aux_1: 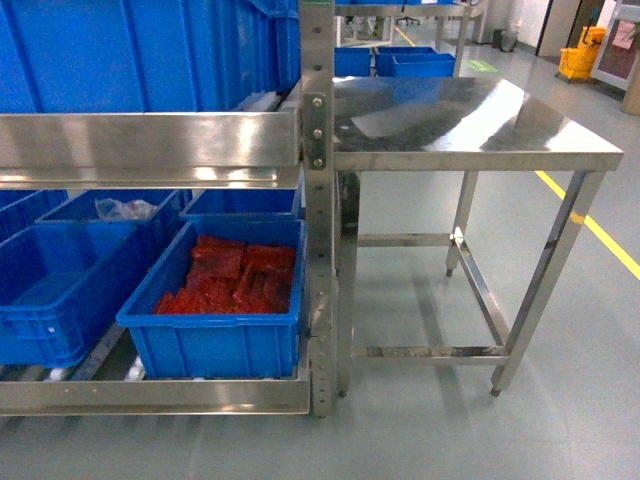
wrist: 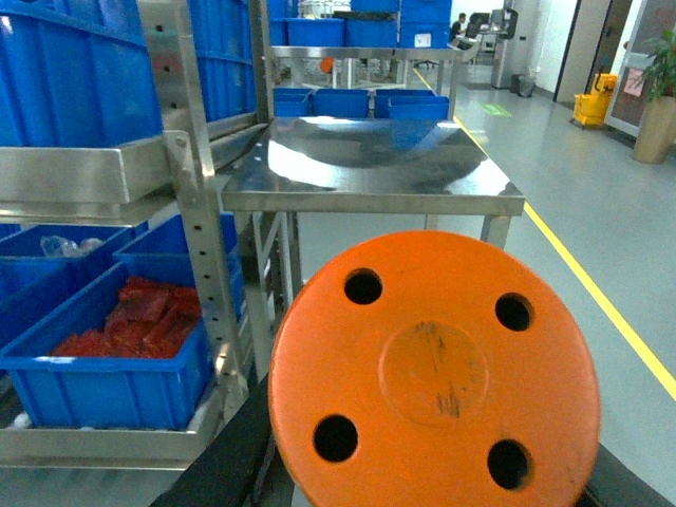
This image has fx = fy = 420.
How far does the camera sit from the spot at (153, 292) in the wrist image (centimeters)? 113.8 cm
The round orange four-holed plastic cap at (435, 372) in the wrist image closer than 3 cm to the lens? no
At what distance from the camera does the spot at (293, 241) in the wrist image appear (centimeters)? 146.6 cm
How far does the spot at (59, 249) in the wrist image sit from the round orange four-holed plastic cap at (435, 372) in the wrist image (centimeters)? 163.3 cm
